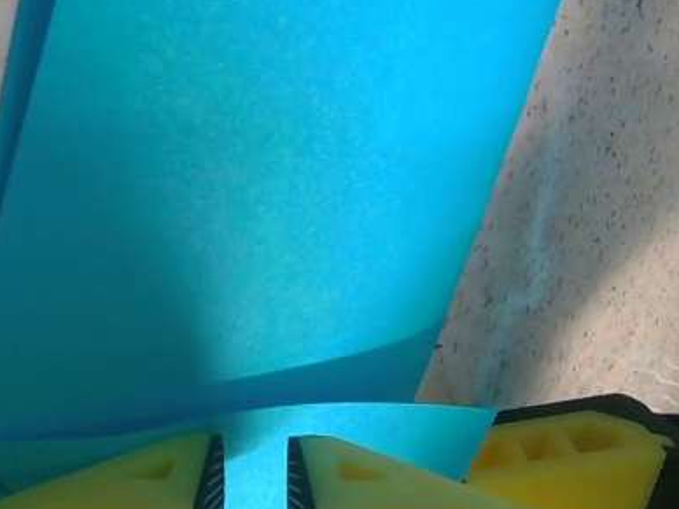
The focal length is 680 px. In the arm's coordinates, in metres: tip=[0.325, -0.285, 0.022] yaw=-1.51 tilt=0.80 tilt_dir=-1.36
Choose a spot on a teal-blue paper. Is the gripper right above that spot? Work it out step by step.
Teal-blue paper: pixel (268, 81)
Spot straight below the gripper: (210, 434)
Gap right in the image ~ 0.012 m
Gap up in the image ~ 0.049 m
Image right, in the arm's axes = (cos(yaw), sin(yaw)) = (cos(-1.51), sin(-1.51)) = (0.061, -0.998)
Image up, in the arm's axes = (-sin(yaw), cos(yaw)) = (0.998, 0.061)
Move = gap right * image right + gap up * image up = 0.012 * (0.061, -0.998) + 0.049 * (0.998, 0.061) = (0.050, -0.009) m
Goal = tip + move = (0.325, -0.285) + (0.050, -0.009) = (0.375, -0.294) m
Distance to move = sqrt(0.050**2 + (-0.009)**2) = 0.051 m
Lined up (within 0.02 m)? 0.051 >= 0.02, so no
